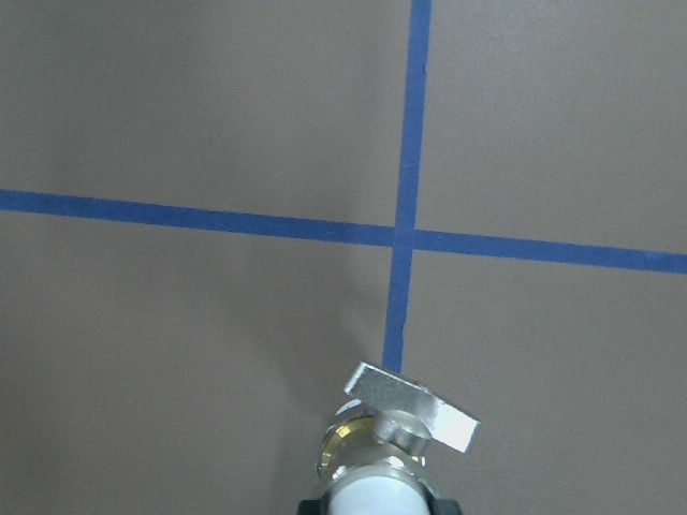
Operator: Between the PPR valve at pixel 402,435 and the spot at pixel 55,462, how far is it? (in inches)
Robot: Straight line: 7.3 inches.
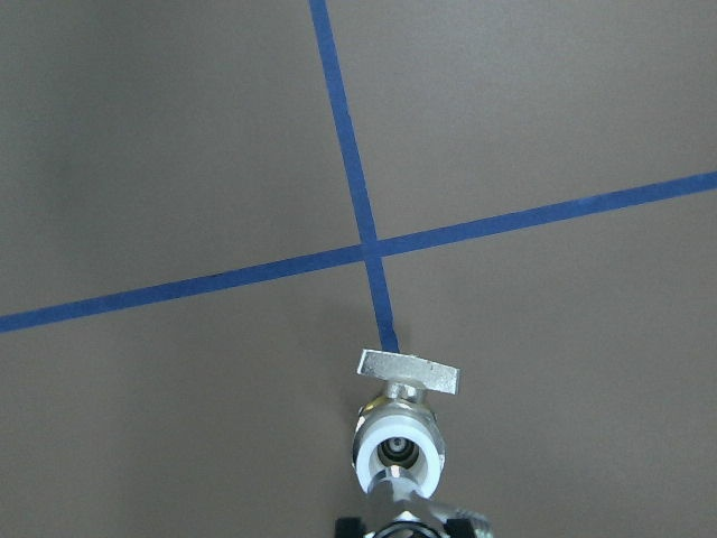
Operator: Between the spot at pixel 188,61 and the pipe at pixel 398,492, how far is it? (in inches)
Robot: Straight line: 10.9 inches.
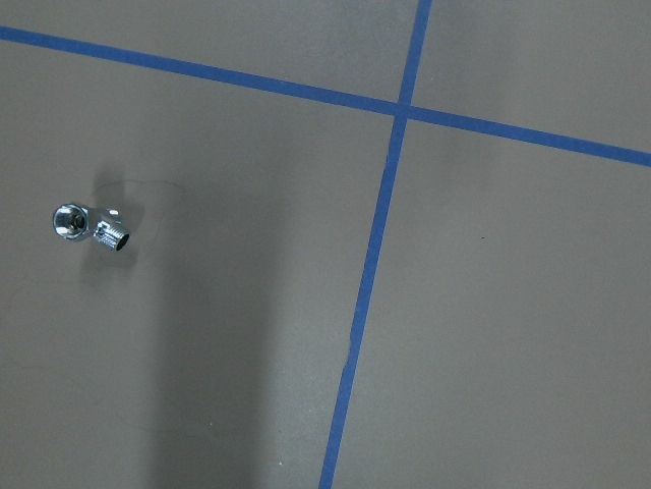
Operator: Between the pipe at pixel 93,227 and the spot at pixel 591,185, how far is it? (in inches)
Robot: Straight line: 14.8 inches.
